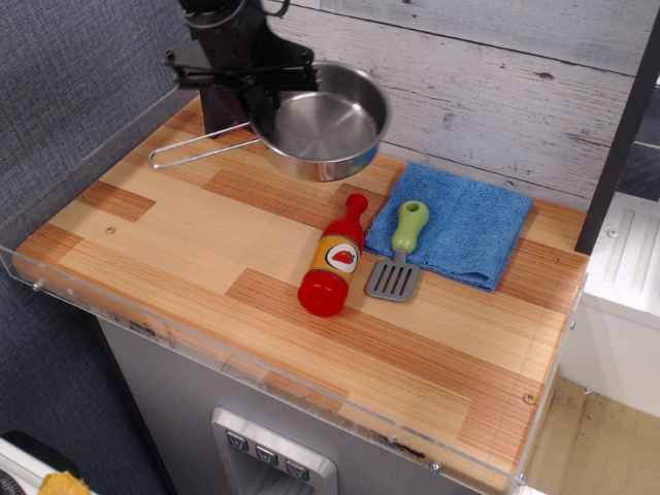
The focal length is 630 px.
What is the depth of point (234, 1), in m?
0.367
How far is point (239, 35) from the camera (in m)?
0.378
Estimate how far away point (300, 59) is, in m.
0.400
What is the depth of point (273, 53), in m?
0.406
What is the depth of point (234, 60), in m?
0.397
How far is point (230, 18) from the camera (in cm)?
36.3
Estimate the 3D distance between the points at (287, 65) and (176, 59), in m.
0.078
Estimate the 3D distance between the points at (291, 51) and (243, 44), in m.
0.034
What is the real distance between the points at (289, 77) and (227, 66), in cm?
4.2
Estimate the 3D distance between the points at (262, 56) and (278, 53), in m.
0.011
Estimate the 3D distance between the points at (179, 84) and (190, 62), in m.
0.028
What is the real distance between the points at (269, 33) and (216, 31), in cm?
5.9
